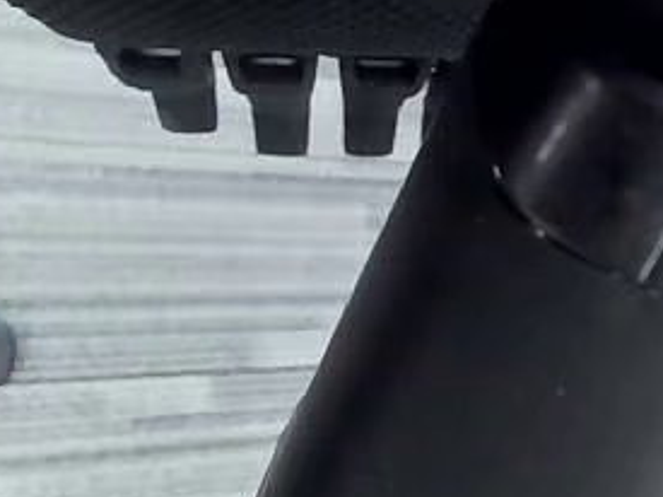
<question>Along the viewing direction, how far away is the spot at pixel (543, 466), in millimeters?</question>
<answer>Approx. 54 millimeters.</answer>
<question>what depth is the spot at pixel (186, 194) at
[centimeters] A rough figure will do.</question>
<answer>Approx. 61 centimeters.</answer>
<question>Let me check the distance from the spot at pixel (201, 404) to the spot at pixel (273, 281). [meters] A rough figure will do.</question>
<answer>Approx. 0.12 meters.</answer>
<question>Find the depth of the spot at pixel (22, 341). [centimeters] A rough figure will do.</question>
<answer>Approx. 56 centimeters.</answer>
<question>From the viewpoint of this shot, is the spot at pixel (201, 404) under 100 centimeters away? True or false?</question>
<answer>True.</answer>
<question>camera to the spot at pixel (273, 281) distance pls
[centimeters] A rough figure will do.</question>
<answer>Approx. 62 centimeters.</answer>
